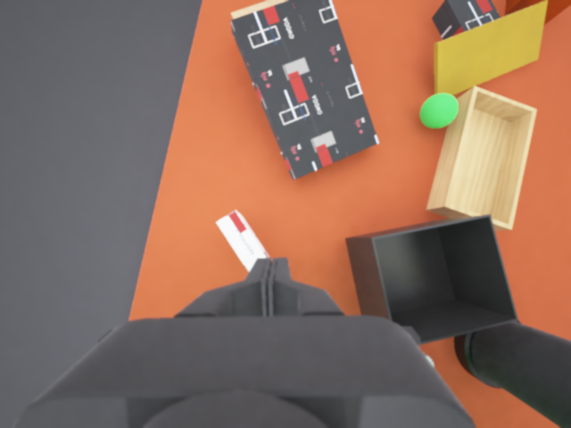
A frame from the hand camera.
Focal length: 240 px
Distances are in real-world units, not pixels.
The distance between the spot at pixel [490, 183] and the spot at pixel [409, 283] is 18.0 centimeters.
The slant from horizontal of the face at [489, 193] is 1 degree.
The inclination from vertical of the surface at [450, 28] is 0 degrees.
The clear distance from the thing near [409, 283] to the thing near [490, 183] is 0.9 centimeters.
